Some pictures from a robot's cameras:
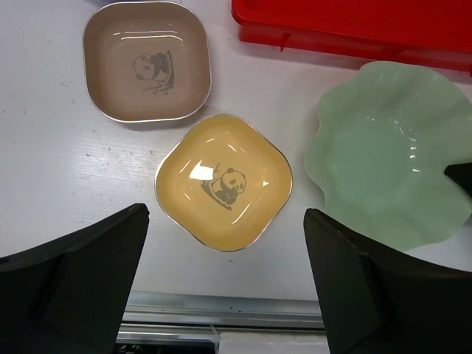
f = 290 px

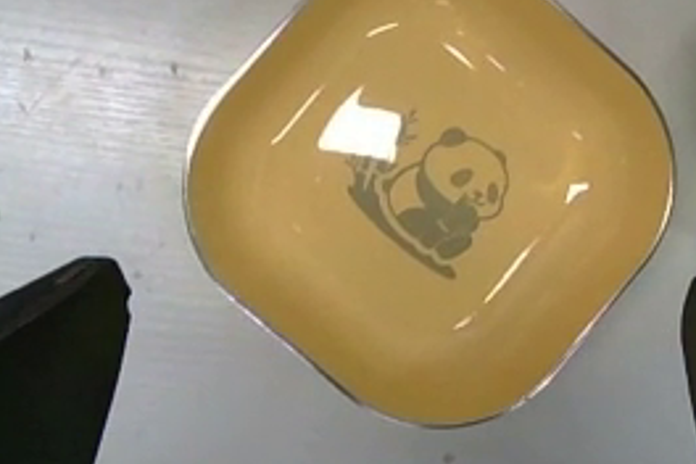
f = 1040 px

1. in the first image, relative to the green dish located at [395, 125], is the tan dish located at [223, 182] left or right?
left
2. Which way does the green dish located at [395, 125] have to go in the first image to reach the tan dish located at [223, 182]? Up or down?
down
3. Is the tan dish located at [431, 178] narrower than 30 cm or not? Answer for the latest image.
yes
